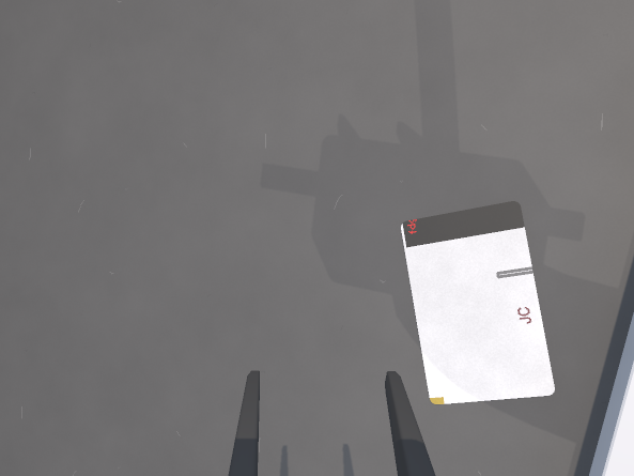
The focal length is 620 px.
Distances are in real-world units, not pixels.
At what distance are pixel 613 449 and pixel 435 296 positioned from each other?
93 millimetres

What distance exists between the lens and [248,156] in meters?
0.33

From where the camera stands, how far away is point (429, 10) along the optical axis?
298 millimetres

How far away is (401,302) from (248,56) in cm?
15.0

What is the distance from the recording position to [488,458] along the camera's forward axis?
0.924 feet

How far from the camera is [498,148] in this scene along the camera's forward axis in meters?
0.29

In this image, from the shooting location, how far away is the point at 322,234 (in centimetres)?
31.1

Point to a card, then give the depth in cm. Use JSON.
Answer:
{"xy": [477, 305], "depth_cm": 28.5}

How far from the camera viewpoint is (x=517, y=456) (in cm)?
27.8

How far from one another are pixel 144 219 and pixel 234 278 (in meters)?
0.07

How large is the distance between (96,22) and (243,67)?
4.01 inches

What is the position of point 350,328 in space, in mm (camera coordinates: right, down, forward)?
(16, 44, 304)

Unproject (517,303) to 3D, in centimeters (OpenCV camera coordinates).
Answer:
(8.9, 2.9, 27.9)

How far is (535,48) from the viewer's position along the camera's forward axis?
0.927 ft

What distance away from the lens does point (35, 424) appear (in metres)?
0.36
